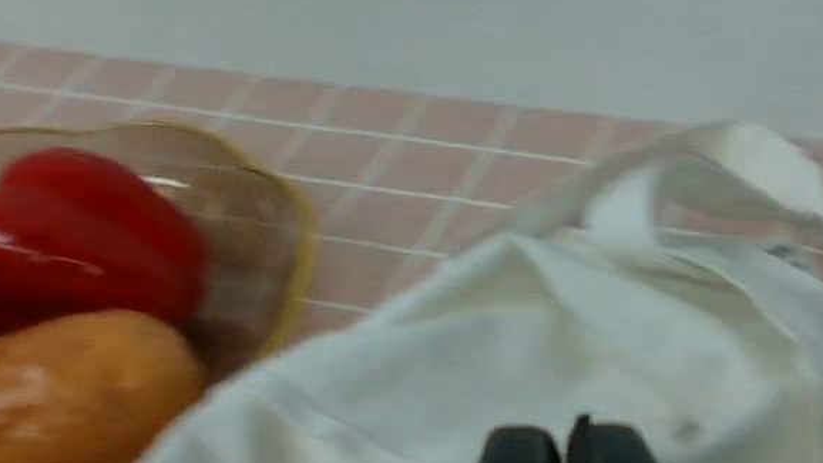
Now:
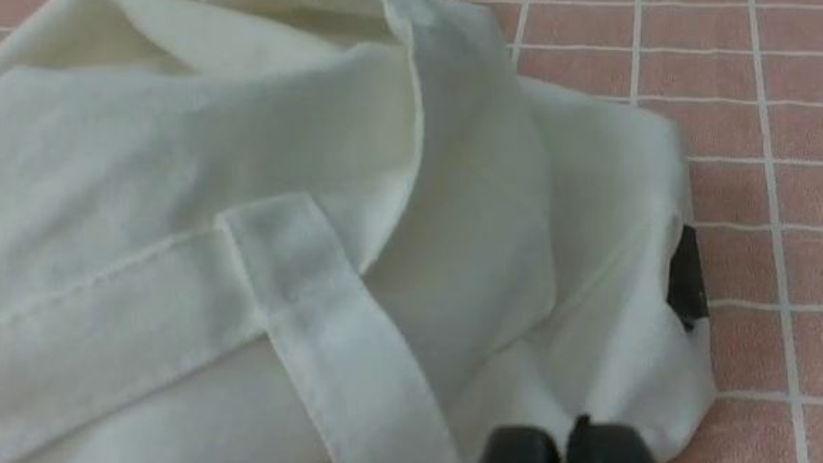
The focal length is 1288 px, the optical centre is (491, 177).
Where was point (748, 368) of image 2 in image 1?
out of view
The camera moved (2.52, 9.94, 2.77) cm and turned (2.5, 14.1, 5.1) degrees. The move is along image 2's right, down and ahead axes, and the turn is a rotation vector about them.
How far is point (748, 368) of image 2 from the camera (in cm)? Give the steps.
Match in image 1: out of view, so can't triangulate
Estimated depth ≈ 35.9 cm
